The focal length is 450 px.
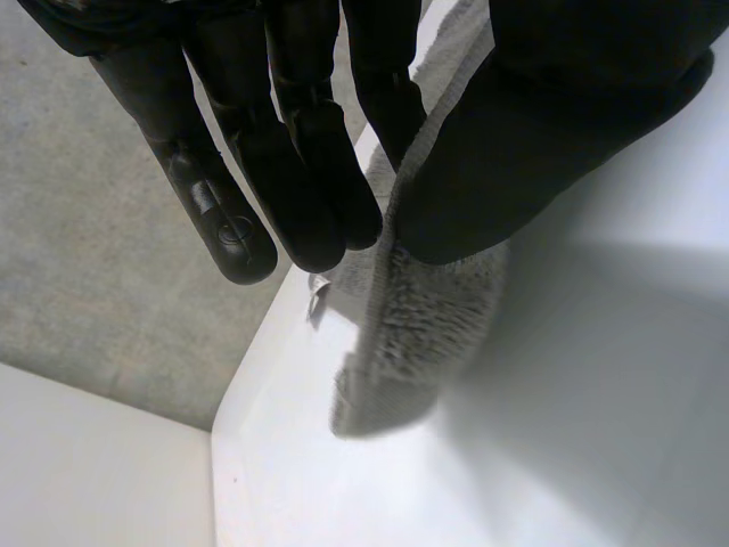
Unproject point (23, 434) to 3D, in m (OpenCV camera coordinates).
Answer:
(-0.327, 0.151, 0.424)

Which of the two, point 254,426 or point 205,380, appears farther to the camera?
point 205,380

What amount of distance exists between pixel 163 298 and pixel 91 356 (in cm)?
11.2

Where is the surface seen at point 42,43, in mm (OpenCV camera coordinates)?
(-362, -262, 497)

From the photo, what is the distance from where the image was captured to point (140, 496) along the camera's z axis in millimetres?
421

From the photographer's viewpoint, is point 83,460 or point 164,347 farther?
point 164,347

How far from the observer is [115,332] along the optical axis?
0.566m

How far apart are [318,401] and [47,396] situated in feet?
1.176

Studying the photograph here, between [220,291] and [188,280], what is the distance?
43mm

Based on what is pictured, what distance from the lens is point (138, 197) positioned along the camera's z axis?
1.810 ft

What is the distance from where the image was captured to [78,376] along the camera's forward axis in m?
0.559

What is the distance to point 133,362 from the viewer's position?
578mm

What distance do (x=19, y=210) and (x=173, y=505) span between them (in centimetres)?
37.6

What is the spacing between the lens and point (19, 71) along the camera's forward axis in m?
0.493

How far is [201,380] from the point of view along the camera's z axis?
611mm

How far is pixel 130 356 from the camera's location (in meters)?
0.576

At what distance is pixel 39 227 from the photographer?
0.521 metres

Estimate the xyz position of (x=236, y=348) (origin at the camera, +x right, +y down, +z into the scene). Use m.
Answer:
(-0.180, 0.098, 0.621)

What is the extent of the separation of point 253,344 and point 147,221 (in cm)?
20.8

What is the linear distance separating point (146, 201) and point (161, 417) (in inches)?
11.03
